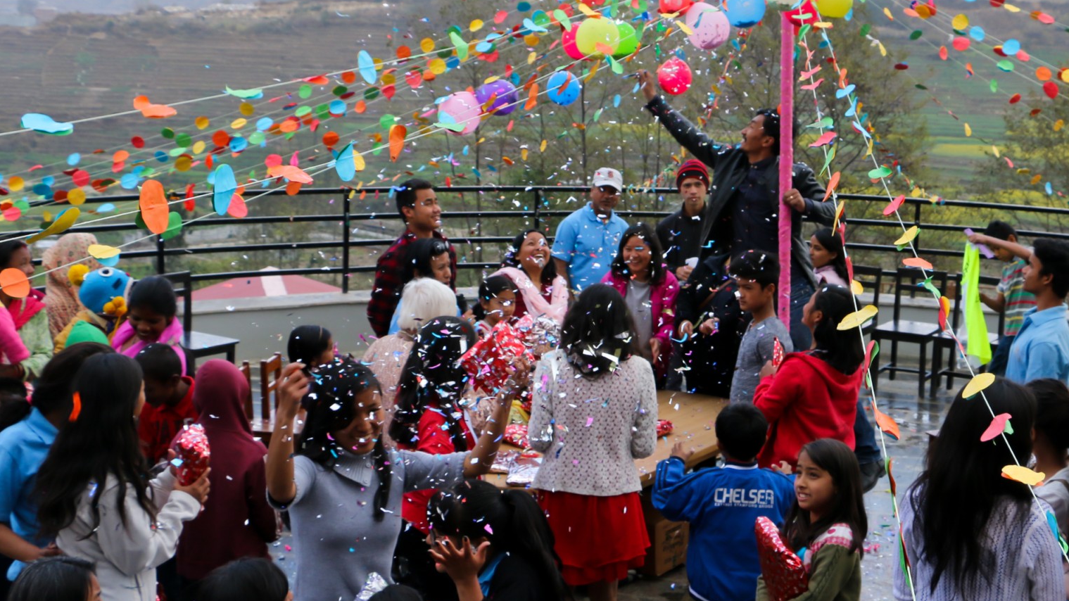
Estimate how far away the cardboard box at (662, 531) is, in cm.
462.9
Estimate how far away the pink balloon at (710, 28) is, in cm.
409.8
